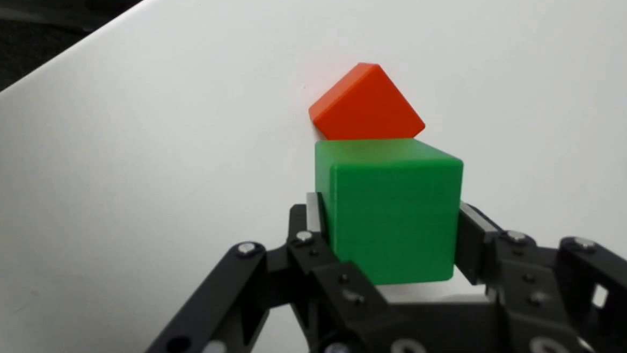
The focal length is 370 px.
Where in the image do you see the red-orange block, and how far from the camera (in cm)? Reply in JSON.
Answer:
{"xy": [369, 106], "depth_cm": 21.6}

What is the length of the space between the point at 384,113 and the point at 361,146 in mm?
54

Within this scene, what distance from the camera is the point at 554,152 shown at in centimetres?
29.2

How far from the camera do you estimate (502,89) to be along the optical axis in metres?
0.27

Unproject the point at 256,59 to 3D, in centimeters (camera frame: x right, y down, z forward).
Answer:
(-3.9, -7.9, 24.8)

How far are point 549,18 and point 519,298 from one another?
248 millimetres

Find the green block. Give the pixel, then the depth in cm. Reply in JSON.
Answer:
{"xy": [394, 224], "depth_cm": 14.5}

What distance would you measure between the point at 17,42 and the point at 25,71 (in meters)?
0.08

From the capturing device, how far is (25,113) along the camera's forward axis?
0.806 ft

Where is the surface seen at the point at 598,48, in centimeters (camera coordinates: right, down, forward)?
(20.6, -9.3, 26.8)

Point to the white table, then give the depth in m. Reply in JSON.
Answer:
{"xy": [131, 165], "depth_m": 0.264}

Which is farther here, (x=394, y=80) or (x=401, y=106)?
(x=394, y=80)

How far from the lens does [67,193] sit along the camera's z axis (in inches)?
10.49

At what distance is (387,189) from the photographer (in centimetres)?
14.1

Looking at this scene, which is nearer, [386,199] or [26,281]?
[386,199]

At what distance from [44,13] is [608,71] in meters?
0.84

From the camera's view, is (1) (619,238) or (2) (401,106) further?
(1) (619,238)

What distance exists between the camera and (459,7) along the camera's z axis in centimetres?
25.0

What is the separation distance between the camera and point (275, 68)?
0.25m

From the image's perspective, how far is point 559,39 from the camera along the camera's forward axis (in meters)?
0.26
